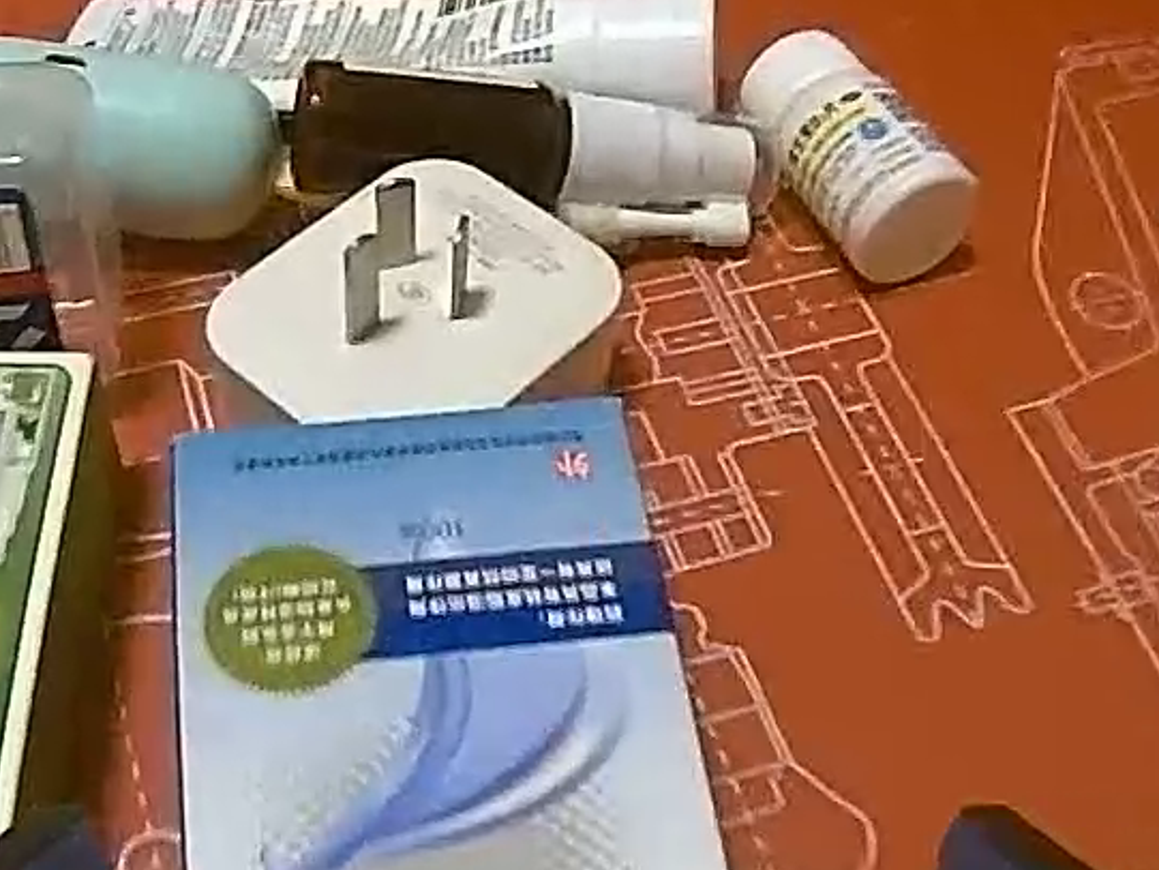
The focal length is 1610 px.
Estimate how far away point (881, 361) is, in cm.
28.4
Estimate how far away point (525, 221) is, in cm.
26.4
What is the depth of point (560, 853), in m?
0.183
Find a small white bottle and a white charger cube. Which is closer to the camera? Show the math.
Small white bottle: pixel (851, 146), depth ~ 28.3 cm
White charger cube: pixel (435, 292), depth ~ 25.2 cm
Compare the depths: 25.2 < 28.3
Answer: white charger cube
